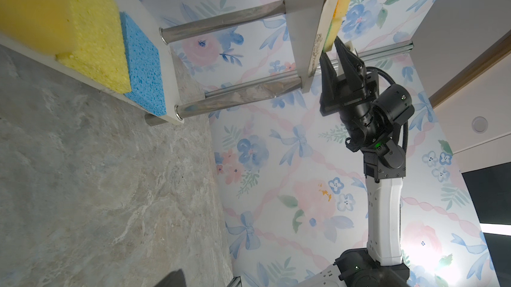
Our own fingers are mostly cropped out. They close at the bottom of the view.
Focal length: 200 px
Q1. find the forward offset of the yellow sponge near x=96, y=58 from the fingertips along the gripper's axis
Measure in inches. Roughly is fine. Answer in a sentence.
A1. The axial distance from the jaws to the yellow sponge near x=96, y=58 is 8 inches.

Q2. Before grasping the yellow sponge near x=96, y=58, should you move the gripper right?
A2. no

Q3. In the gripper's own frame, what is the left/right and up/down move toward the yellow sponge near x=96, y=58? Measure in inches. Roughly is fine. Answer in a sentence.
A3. Aligning the claw with the yellow sponge near x=96, y=58 in the gripper's frame takes 8 inches to the left and 3 inches up.

